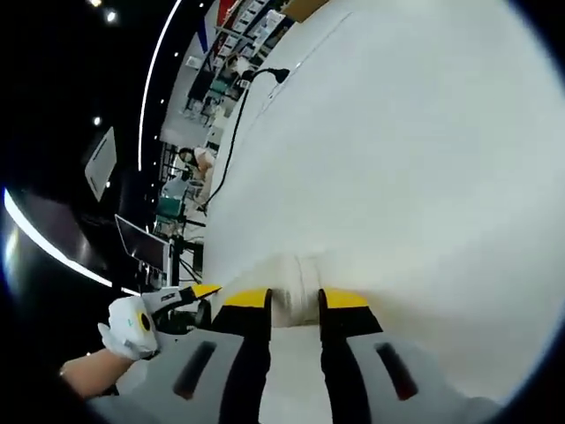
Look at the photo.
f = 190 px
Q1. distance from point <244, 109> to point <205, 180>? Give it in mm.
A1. Roughly 1914 millimetres

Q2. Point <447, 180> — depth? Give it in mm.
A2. Roughly 75 millimetres

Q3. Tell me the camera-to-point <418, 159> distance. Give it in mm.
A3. Roughly 92 millimetres

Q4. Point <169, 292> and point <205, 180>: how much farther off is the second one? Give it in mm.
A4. Roughly 2034 millimetres

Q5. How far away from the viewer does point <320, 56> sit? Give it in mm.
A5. Roughly 227 millimetres

